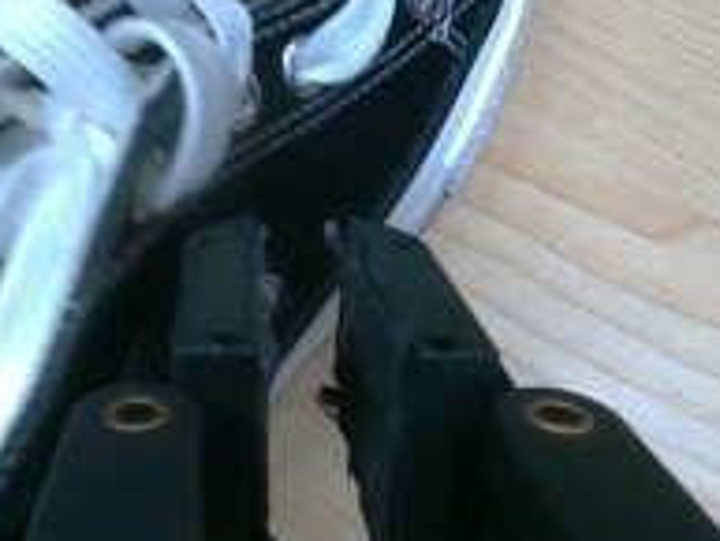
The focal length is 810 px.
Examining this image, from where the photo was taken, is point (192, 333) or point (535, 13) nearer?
point (192, 333)

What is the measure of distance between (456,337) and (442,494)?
0.015m

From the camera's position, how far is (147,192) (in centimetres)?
10.3

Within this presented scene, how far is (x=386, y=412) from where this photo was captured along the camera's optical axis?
83 millimetres

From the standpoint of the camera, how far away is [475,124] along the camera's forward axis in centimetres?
16.8

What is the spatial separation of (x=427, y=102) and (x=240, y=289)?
0.083 meters

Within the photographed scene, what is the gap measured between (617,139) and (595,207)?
19mm

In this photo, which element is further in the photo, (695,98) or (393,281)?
(695,98)

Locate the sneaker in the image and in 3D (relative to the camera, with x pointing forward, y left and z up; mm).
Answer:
[233, 46], at (97, 15, 27)

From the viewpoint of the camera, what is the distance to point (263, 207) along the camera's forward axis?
11.8 centimetres

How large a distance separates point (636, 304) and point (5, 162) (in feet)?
0.453

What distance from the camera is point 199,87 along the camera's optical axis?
106 mm

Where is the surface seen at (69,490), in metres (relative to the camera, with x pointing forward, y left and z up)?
(0.060, 0.022, -0.017)

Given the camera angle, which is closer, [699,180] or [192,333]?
[192,333]

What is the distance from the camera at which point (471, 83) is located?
0.534ft

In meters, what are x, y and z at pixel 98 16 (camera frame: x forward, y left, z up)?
(0.103, 0.035, 0.034)

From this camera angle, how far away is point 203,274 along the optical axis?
8.9 centimetres

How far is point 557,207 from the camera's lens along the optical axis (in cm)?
19.6
